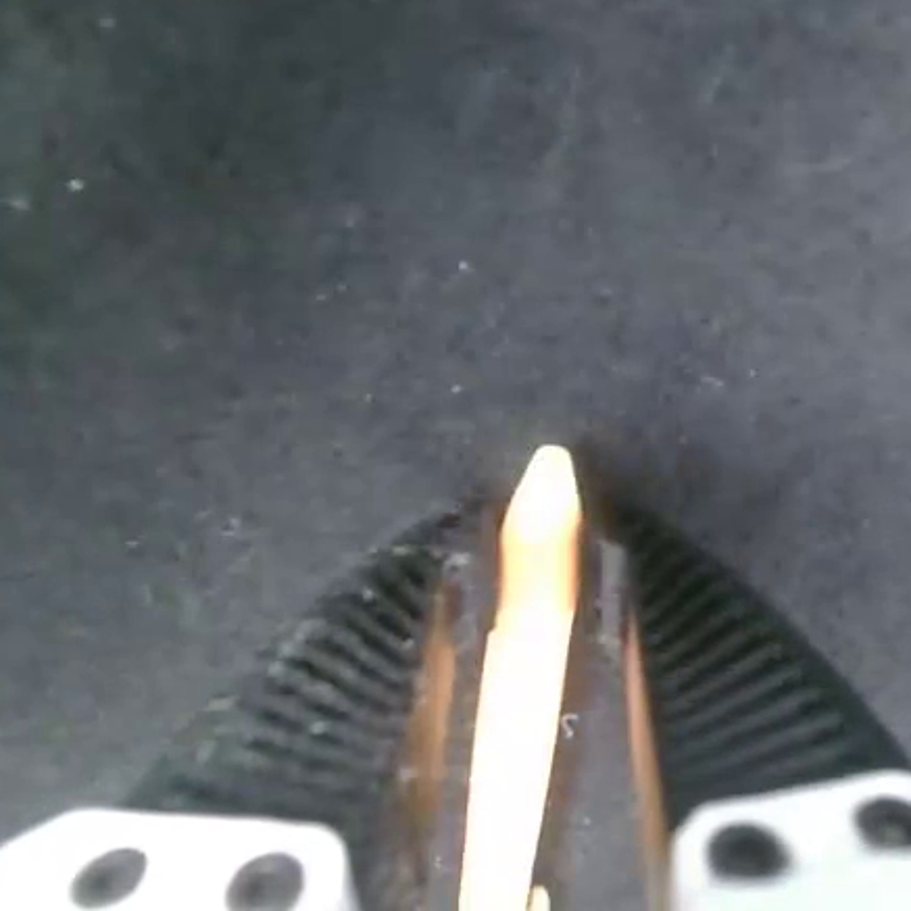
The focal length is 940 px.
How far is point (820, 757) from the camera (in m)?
0.09
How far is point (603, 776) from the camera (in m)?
0.14
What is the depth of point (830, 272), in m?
0.10
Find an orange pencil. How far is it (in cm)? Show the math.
Location: (530, 622)
Endpoints: (483, 674), (564, 685)
Size in the image = sqrt((564 - 483)^2 + (685 - 674)^2) = 82 px
True size: about 1.1 cm
Depth = focal length * true size / size in the image = 940 * 1.1 / 82 = 12.6 cm
